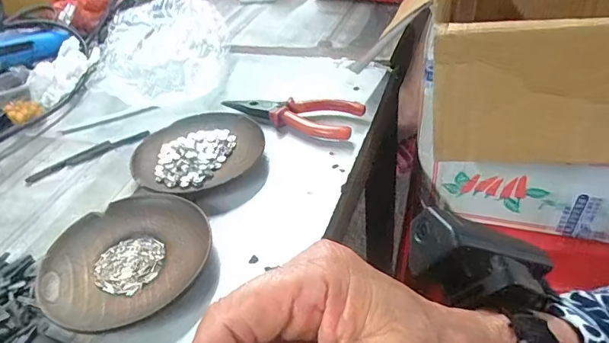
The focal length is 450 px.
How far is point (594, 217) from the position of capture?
0.445 meters

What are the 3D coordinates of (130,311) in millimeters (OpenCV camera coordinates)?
(-108, 87, 282)

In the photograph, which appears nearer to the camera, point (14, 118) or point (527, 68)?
point (527, 68)

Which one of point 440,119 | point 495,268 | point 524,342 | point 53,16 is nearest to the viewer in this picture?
point 524,342

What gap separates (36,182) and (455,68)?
381mm

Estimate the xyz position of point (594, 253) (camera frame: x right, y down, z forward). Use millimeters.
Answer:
(297, 84, 464)

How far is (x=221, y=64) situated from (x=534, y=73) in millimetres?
326

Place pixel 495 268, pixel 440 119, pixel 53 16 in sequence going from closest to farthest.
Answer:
1. pixel 495 268
2. pixel 440 119
3. pixel 53 16

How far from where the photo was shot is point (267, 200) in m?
0.366

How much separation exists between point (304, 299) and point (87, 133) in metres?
0.399

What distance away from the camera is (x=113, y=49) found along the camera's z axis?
0.506m

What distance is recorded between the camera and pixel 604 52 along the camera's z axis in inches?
13.10

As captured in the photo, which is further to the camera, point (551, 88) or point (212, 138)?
point (212, 138)

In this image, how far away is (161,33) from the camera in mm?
530

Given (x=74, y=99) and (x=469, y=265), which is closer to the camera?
(x=469, y=265)

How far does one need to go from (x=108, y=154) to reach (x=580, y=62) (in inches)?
16.23

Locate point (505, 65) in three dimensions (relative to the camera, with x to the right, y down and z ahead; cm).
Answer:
(16.0, -8.5, 36.0)

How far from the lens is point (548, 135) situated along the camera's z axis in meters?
0.370

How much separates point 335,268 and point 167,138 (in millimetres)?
310

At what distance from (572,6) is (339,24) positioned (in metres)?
0.297

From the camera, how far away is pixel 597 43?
1.086 feet

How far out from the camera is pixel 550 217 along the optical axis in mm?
462

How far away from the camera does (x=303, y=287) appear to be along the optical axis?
0.498 ft
